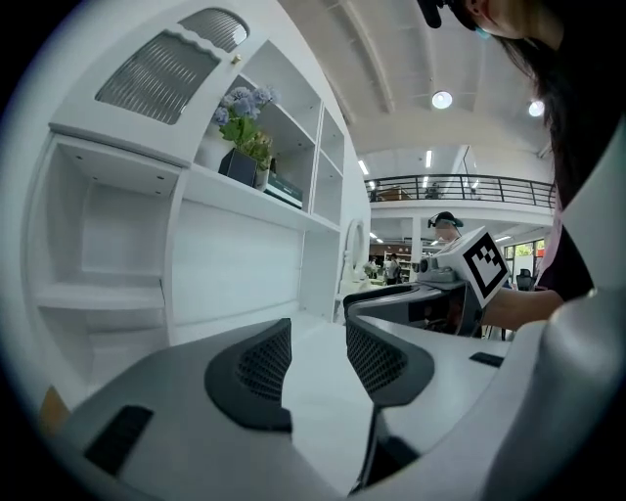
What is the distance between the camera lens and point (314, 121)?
22.51 inches

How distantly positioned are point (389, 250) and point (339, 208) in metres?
5.970

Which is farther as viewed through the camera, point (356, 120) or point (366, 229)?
point (356, 120)

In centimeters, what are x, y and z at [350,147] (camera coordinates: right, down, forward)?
(46.0, -129.1, 165.8)

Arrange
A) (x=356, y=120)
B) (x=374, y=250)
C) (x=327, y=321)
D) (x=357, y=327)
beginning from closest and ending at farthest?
(x=357, y=327)
(x=327, y=321)
(x=356, y=120)
(x=374, y=250)

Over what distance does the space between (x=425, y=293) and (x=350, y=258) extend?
1405mm

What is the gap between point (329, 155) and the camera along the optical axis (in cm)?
85.5

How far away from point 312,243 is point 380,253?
5.965m

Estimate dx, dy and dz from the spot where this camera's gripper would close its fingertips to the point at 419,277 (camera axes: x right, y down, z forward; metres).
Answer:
(0.151, -0.008, 0.086)

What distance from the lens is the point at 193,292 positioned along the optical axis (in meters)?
0.412

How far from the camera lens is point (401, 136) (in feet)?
12.824

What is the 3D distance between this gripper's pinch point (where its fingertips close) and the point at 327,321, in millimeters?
756

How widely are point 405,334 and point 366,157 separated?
250.72 inches

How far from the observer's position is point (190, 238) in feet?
1.329

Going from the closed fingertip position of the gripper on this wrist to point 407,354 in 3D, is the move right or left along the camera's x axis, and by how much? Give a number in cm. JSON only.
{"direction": "right", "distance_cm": 3.0}

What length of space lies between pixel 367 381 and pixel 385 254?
255.74 inches

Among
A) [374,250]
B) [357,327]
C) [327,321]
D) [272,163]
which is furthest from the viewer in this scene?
[374,250]

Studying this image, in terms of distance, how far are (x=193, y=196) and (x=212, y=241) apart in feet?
0.575

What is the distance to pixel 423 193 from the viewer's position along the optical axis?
373.1 cm

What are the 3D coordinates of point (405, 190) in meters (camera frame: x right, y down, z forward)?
(2.867, -1.816, 4.082)

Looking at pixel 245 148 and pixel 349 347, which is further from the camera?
pixel 245 148

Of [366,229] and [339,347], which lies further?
[366,229]

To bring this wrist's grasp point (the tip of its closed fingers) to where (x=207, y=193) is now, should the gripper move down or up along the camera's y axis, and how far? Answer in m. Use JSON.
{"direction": "up", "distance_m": 0.200}

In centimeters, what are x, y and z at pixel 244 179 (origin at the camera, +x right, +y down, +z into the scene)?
(-19.9, -19.2, 37.1)

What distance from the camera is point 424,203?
347.8 cm

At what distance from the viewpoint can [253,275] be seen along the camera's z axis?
24.66 inches

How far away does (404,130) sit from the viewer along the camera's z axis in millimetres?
3789
